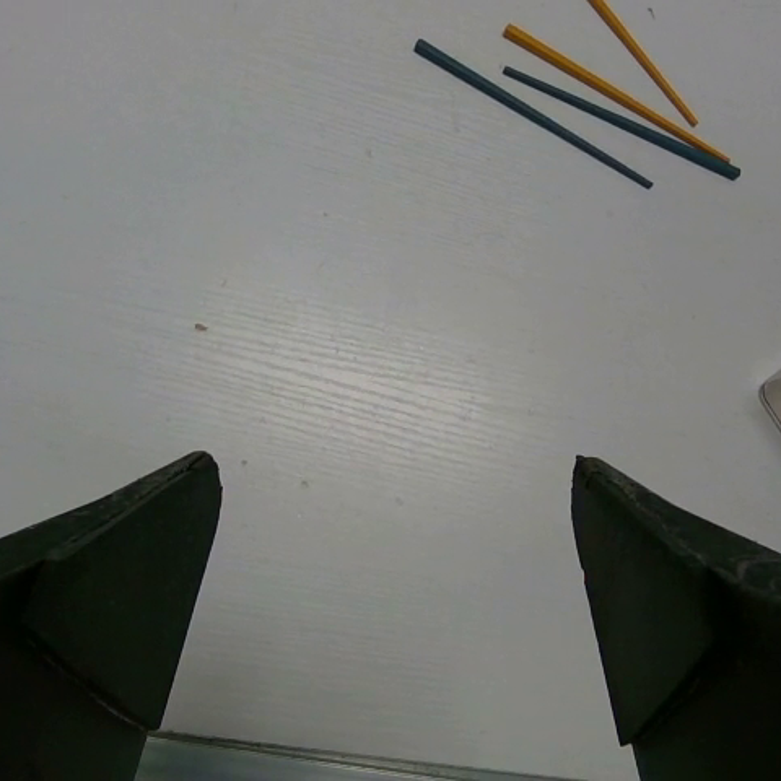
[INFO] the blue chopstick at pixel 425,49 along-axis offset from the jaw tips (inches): 14
